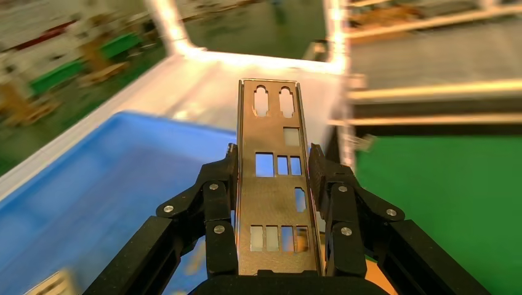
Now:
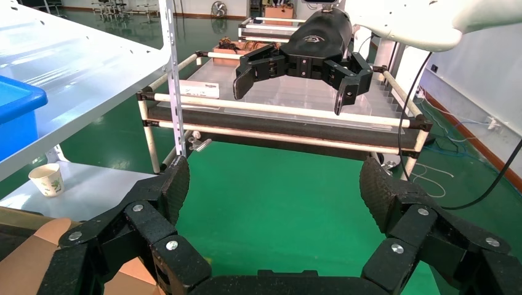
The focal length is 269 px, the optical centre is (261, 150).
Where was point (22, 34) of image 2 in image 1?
[216, 76]
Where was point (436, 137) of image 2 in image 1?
out of view
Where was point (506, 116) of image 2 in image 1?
out of view
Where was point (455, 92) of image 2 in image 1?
out of view
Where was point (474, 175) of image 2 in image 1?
out of view
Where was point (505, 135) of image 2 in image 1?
out of view
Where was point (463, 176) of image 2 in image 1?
out of view
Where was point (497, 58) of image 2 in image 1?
out of view
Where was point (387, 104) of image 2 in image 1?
out of view
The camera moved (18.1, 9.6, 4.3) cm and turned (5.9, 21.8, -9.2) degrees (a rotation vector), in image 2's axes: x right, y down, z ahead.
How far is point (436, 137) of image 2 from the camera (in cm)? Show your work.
In image 1: out of view, so can't triangulate
Depth by eye ~ 254.2 cm
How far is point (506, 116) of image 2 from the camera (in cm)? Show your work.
In image 1: out of view, so can't triangulate
Depth by eye ~ 206.4 cm
